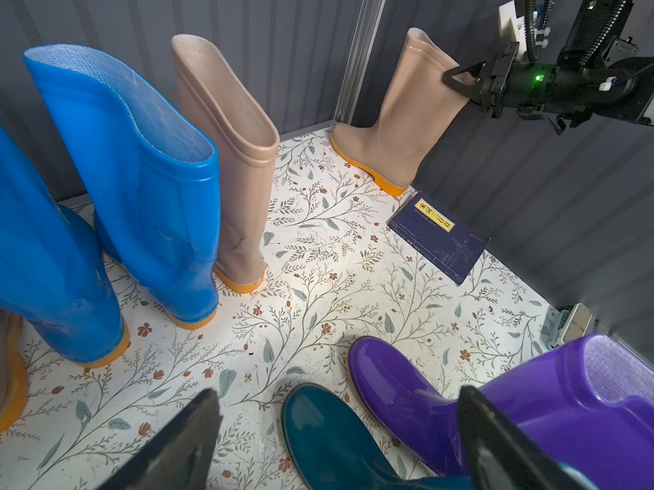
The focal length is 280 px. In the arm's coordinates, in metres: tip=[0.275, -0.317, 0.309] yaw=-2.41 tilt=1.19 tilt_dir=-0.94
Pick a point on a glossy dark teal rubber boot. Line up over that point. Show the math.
Glossy dark teal rubber boot: at (337, 456)
Where the gripper would land: (273, 464)
Error right in the picture: about 0.059 m
Error up in the picture: about 0.003 m
Picture right, in the arm's axes = (cos(yaw), sin(yaw)) = (cos(-2.41), sin(-2.41)) = (-0.744, -0.668)
Picture up, in the arm's axes = (-sin(yaw), cos(yaw)) = (0.668, -0.744)
Move = error right * picture right + error up * picture up = 0.059 * (-0.744, -0.668) + 0.003 * (0.668, -0.744) = (-0.042, -0.042) m
New position = tip + move = (0.275, -0.317) + (-0.042, -0.042) = (0.233, -0.359) m
Length of the move = sqrt((-0.042)^2 + (-0.042)^2) = 0.059 m
Already lined up (within 0.02 m)? 0.059 >= 0.02, so no
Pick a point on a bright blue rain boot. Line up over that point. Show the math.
Bright blue rain boot: at (144, 159)
Where the gripper would land: (273, 464)
Error right in the picture: about -0.125 m
Error up in the picture: about 0.136 m
Picture right, in the arm's axes = (cos(yaw), sin(yaw)) = (cos(-2.41), sin(-2.41)) = (-0.744, -0.668)
Picture up, in the arm's axes = (-sin(yaw), cos(yaw)) = (0.668, -0.744)
Move = error right * picture right + error up * picture up = -0.125 * (-0.744, -0.668) + 0.136 * (0.668, -0.744) = (0.184, -0.018) m
New position = tip + move = (0.275, -0.317) + (0.184, -0.018) = (0.459, -0.335) m
Length of the move = sqrt(0.184^2 + (-0.018)^2) = 0.185 m
Already lined up (within 0.02 m)? 0.185 >= 0.02, so no
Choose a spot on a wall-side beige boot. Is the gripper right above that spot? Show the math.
Wall-side beige boot: at (218, 104)
Where the gripper would land: (273, 464)
Error right in the picture: about -0.094 m
Error up in the picture: about 0.203 m
Picture right, in the arm's axes = (cos(yaw), sin(yaw)) = (cos(-2.41), sin(-2.41)) = (-0.744, -0.668)
Picture up, in the arm's axes = (-sin(yaw), cos(yaw)) = (0.668, -0.744)
Move = error right * picture right + error up * picture up = -0.094 * (-0.744, -0.668) + 0.203 * (0.668, -0.744) = (0.206, -0.088) m
New position = tip + move = (0.275, -0.317) + (0.206, -0.088) = (0.481, -0.405) m
Length of the move = sqrt(0.206^2 + (-0.088)^2) = 0.224 m
Lined up (within 0.02 m)? 0.224 >= 0.02, so no
